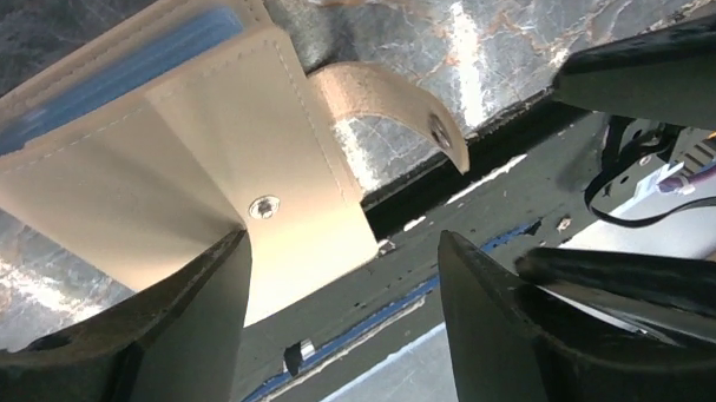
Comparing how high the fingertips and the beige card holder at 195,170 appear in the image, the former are lower.
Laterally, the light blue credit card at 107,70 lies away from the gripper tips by 51 mm left.
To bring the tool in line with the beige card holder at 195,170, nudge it left.
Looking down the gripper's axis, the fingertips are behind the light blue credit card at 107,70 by 8 mm.
